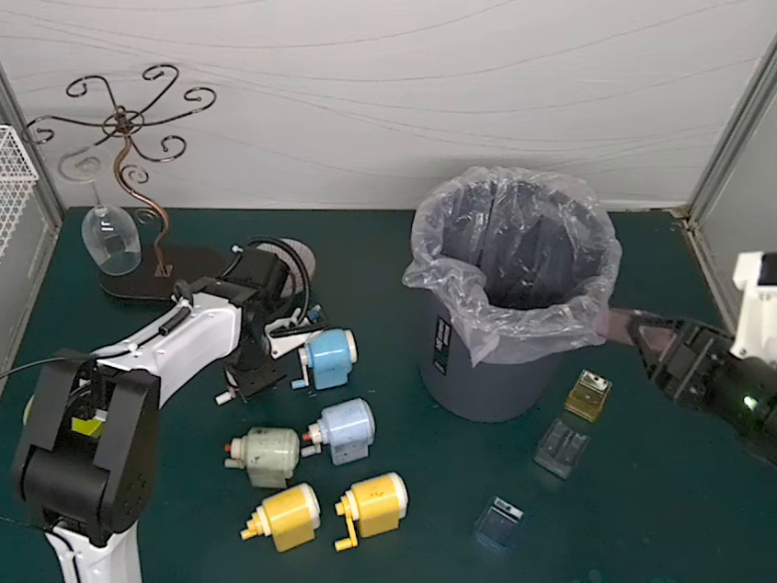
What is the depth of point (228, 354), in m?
0.70
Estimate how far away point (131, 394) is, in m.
0.51
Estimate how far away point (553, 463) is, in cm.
91.9
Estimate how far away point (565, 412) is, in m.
0.98
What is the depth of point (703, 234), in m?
1.28
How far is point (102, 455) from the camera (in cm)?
50.8
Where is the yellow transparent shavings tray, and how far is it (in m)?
(588, 394), 0.998 m
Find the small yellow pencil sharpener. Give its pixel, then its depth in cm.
(291, 518), 80.4 cm
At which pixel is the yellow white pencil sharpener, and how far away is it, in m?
(370, 508), 0.811 m
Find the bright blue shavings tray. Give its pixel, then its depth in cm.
(500, 524), 87.8 cm
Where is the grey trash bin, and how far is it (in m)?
(453, 384), 0.984 m
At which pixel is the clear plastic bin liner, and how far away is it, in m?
(525, 263), 0.976 m
